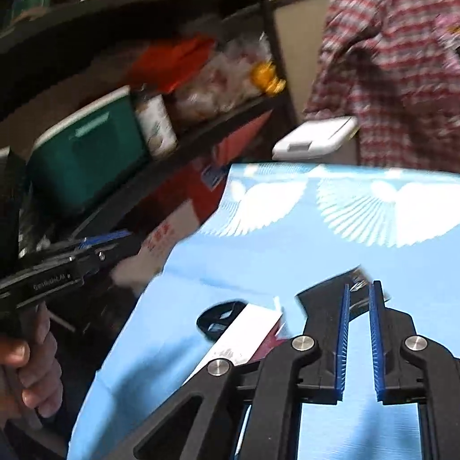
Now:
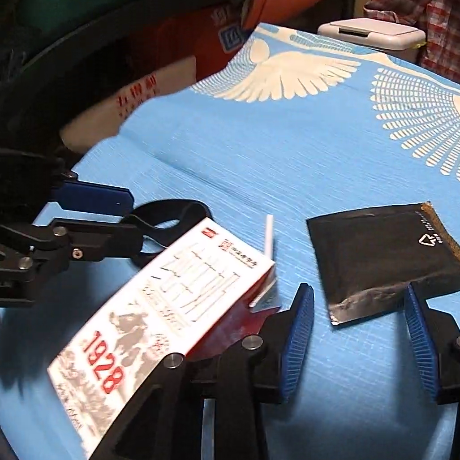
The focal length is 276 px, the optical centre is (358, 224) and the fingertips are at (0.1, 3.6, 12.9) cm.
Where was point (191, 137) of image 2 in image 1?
[216, 266]
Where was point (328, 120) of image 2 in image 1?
[295, 233]
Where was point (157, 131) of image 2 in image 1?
[190, 264]
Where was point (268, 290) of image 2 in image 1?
[283, 327]
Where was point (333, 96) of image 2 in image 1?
[294, 214]
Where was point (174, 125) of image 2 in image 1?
[199, 258]
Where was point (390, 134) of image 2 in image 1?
[334, 230]
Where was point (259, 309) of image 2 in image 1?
[280, 337]
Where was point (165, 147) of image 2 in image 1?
[200, 273]
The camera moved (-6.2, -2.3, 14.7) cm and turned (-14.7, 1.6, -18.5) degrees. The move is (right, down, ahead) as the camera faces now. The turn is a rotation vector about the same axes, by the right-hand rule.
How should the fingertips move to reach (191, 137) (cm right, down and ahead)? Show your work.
Same point in image 1: (216, 266)
Lens distortion: too large to triangulate
Estimated depth ≈ 20.7 cm
Right of the camera ≈ -15.0 cm
Down from the camera ≈ -7.8 cm
From the fingertips = (right, down, depth) - fingertips = (-15.0, -7.8, 20.7) - (0.1, 3.6, 12.9) = (-15.1, -11.4, 7.8) cm
Is that point where the fingertips would close? no
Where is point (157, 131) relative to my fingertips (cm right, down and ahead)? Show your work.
Same point in image 1: (190, 264)
Lens distortion: too large to triangulate
Estimated depth ≈ 20.7 cm
Right of the camera ≈ -19.8 cm
Down from the camera ≈ -9.2 cm
From the fingertips = (right, down, depth) - fingertips = (-19.8, -9.2, 20.7) - (0.1, 3.6, 12.9) = (-19.9, -12.8, 7.8) cm
Is that point where the fingertips would close? no
